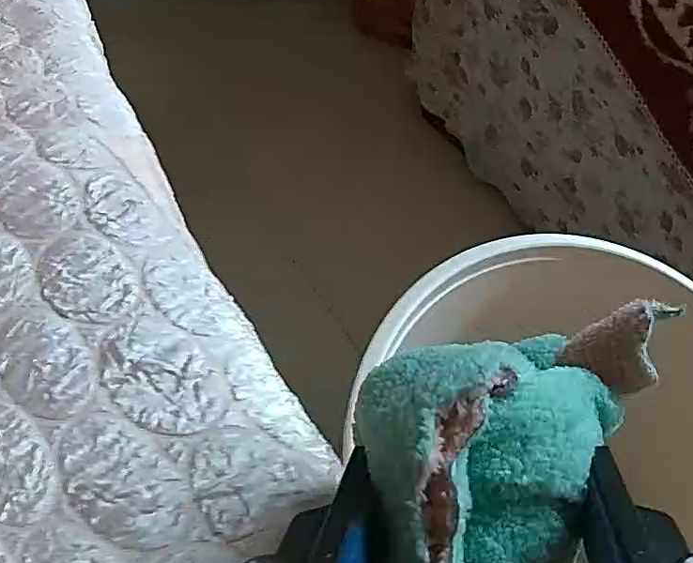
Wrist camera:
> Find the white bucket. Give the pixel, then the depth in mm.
<532, 246>, 314 mm
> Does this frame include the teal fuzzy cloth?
Yes.
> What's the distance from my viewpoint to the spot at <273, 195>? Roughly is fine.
It's 855 mm away.
